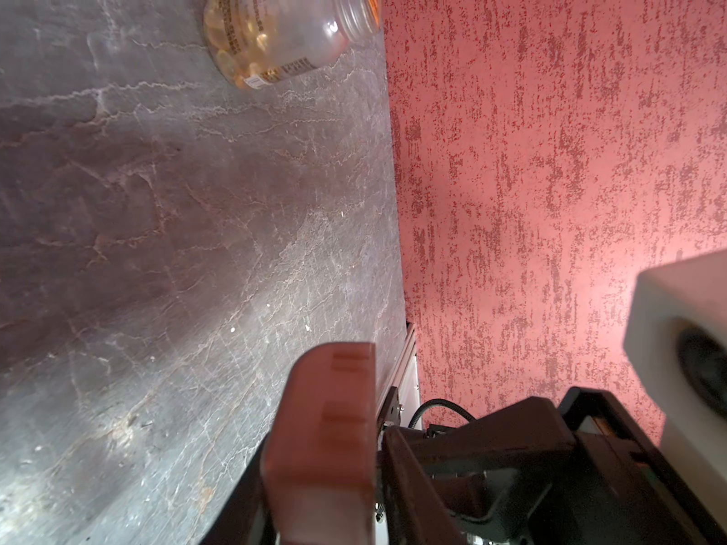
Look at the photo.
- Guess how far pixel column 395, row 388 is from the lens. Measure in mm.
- It's 530 mm away.
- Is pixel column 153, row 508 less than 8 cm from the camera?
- no
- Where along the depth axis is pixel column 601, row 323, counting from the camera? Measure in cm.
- 61.8 cm from the camera.
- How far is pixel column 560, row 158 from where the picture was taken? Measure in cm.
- 57.0 cm from the camera.
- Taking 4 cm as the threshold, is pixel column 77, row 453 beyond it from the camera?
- yes
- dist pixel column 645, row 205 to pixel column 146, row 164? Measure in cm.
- Estimated: 70.1 cm.
